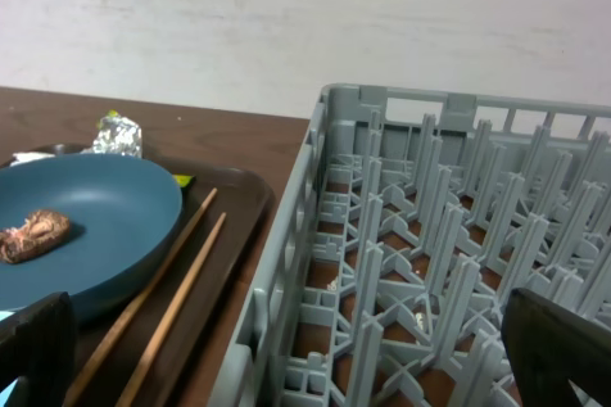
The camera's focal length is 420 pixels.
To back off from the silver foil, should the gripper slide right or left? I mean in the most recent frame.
right
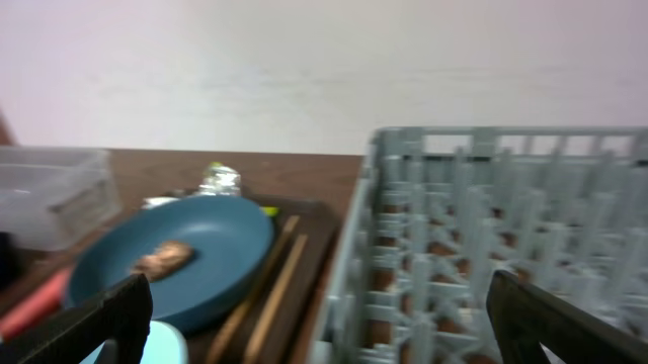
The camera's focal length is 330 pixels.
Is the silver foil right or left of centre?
left
